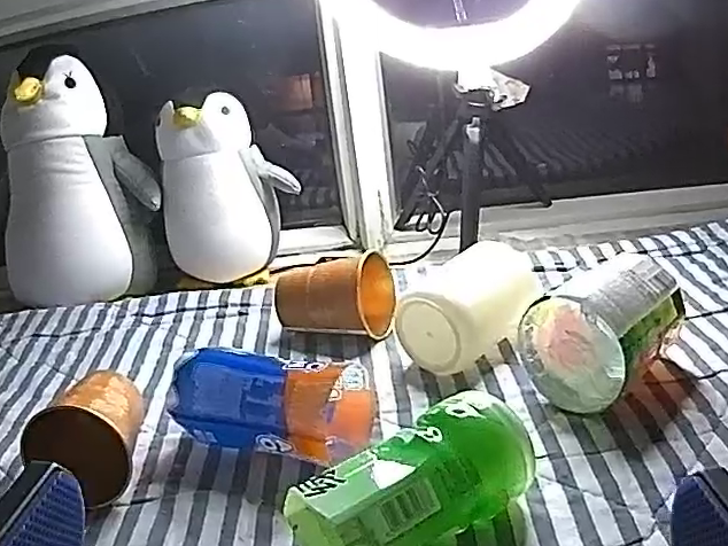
Keeping the white cup at (464, 320) visible while masking the printed cup at (596, 343), from which side of the image should a card slide in: left or right?

Right.

If you listed the objects in the order a Hebrew reader scans a line, which comes last, the blue-and-orange cup at (275, 403) or the white cup at (464, 320)?

The blue-and-orange cup.

Suppose the green cup at (412, 492) and the white cup at (464, 320) were aligned directly in front of the lens, one behind the other. Which would be hidden, the white cup at (464, 320) or the green cup at (412, 492)?

The white cup.

If you slide a sheet of paper down over the printed photo from its top edge, which of the green cup at (412, 492) or the printed cup at (596, 343) gets hidden first?

The printed cup.

Which side of the green cup at (412, 492), left or right, should a spoon go if it must sit between the green cup at (412, 492) and the blue-and-orange cup at (275, 403) in the picture?

Left.

